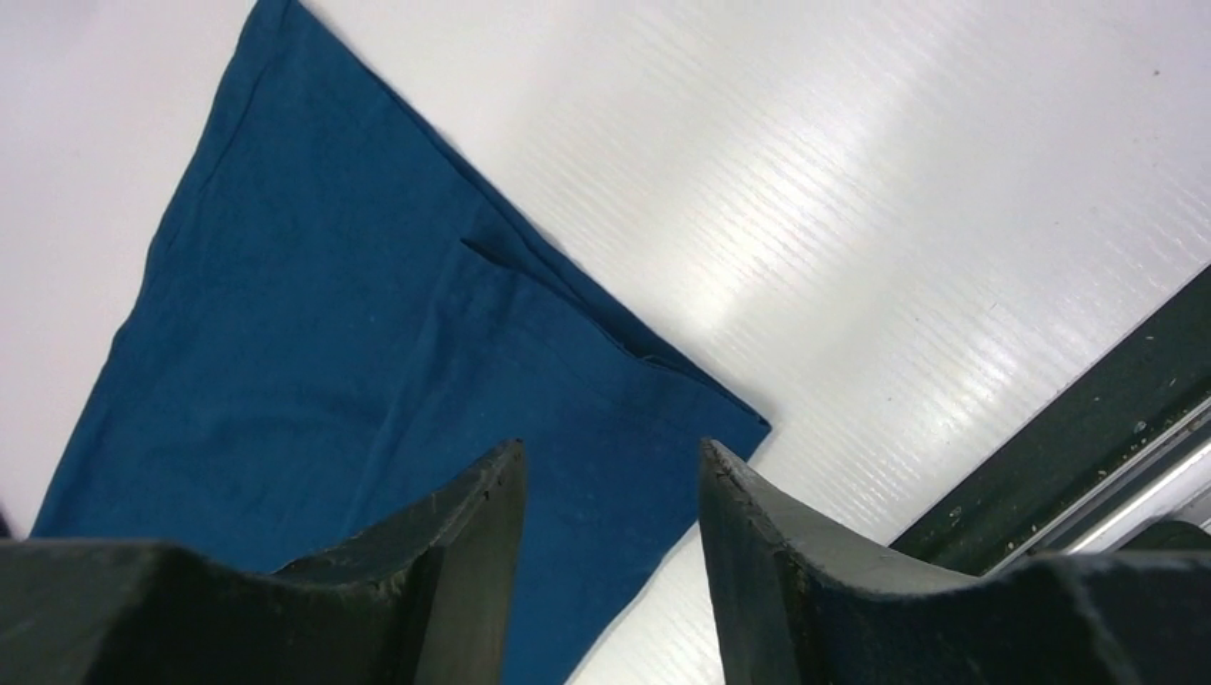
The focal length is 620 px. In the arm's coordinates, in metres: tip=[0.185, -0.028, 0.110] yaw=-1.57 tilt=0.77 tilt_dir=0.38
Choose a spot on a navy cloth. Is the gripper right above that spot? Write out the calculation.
Navy cloth: at (363, 334)
Going straight down, the gripper lands at: (697, 392)
Offset right in the image ≈ -0.154 m
Offset up in the image ≈ 0.019 m
Image right, in the arm's axes = (cos(yaw), sin(yaw)) = (cos(-1.57), sin(-1.57)) = (0.001, -1.000)
Image up, in the arm's axes = (-sin(yaw), cos(yaw)) = (1.000, 0.001)
Move = offset right * image right + offset up * image up = -0.154 * (0.001, -1.000) + 0.019 * (1.000, 0.001) = (0.019, 0.154) m
New position = tip + move = (0.185, -0.028) + (0.019, 0.154) = (0.204, 0.126) m
Distance to move = sqrt(0.019^2 + 0.154^2) = 0.155 m
Lined up (within 0.02 m)? 0.155 >= 0.02, so no
